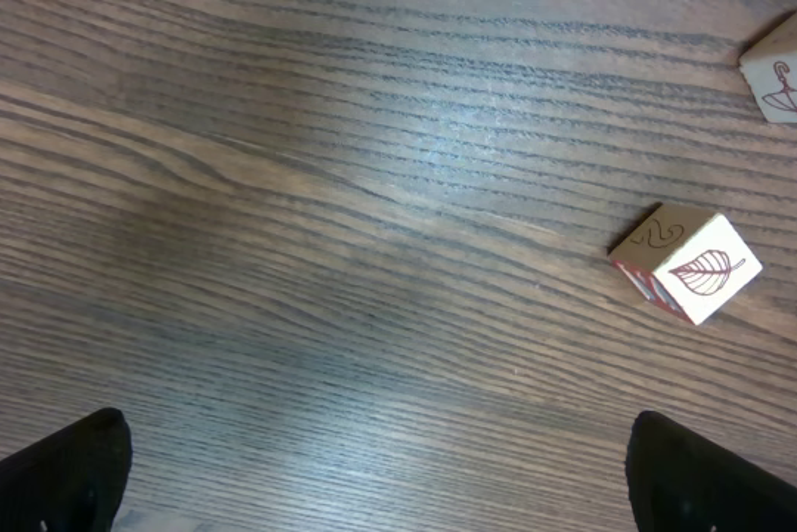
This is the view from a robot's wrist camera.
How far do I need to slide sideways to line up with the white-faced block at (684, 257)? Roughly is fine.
11 centimeters to the right
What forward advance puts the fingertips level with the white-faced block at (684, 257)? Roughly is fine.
8 centimeters
